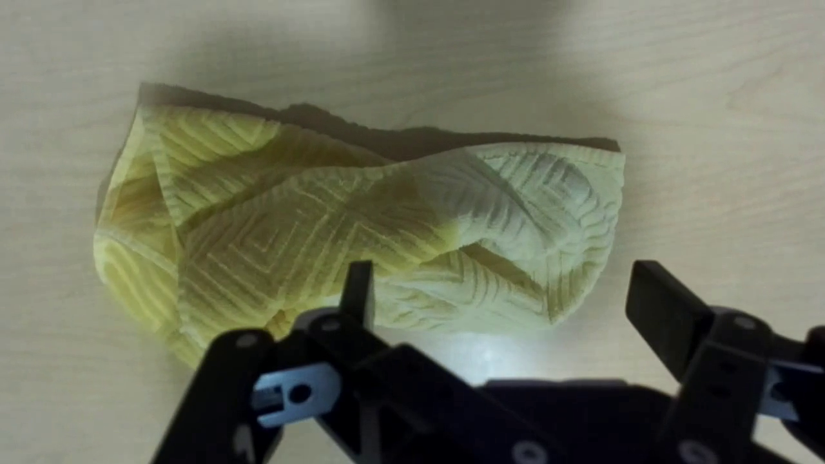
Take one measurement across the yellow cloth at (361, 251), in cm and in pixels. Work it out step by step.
Actual size ~ 35.4 cm
Opposite edges: (97, 226), (597, 275)
Apparent size = sqrt((597 - 97)**2 + (275 - 226)**2) = 502 px
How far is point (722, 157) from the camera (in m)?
0.343
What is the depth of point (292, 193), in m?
0.283
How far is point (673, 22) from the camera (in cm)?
31.6
